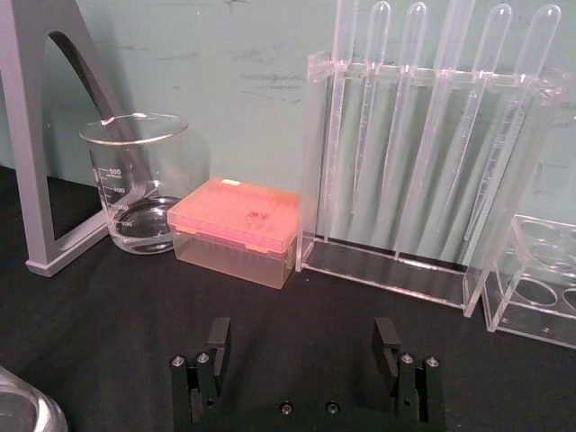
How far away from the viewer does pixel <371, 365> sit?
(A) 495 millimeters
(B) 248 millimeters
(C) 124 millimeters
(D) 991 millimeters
B

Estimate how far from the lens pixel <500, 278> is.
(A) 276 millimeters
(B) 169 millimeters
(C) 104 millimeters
A

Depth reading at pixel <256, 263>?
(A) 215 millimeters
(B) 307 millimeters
B

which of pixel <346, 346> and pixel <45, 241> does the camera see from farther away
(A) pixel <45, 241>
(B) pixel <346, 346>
A

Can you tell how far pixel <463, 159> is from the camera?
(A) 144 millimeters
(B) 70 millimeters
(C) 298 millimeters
C

